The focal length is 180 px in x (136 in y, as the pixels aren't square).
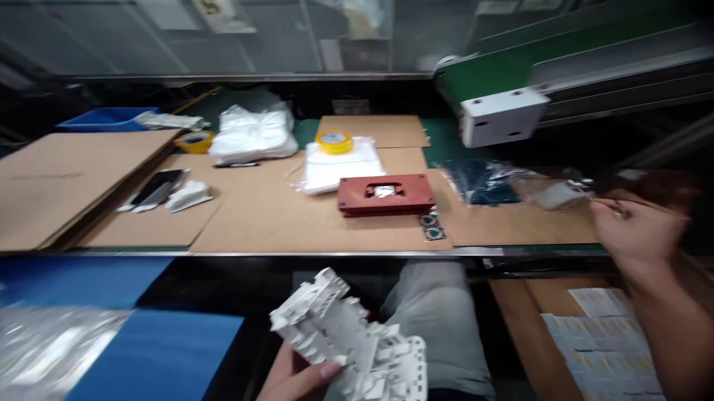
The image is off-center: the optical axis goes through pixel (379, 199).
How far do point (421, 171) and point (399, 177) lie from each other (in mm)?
129

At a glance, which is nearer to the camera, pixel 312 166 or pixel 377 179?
pixel 377 179

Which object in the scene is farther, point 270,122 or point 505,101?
point 270,122

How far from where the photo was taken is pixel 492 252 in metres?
0.366

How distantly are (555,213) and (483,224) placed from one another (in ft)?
0.582

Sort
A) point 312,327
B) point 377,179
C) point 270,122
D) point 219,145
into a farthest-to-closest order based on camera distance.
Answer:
point 270,122 → point 219,145 → point 377,179 → point 312,327

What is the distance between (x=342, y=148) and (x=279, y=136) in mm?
189

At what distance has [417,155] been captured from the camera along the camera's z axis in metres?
0.570

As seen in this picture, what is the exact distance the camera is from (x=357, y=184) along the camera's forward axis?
41.1 cm

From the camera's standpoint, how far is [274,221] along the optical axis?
416 mm

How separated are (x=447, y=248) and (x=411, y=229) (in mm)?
88

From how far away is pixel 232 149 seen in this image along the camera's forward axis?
51.6cm

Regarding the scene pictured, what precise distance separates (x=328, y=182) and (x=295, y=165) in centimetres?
14.5

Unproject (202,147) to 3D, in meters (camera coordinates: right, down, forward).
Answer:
(-0.600, -0.234, 0.607)

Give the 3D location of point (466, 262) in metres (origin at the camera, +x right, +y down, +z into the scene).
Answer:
(0.461, 0.447, 0.960)

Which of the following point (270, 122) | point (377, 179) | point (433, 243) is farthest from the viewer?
point (270, 122)

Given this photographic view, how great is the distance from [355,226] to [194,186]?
452 millimetres

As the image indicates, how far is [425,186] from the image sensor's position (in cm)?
40.8

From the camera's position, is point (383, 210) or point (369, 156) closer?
point (383, 210)

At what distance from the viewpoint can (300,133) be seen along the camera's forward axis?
65.8 centimetres

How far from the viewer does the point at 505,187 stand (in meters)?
0.464

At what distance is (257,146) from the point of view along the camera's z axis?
0.522 meters

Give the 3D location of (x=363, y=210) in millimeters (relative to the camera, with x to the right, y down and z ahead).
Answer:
(-35, 31, 388)
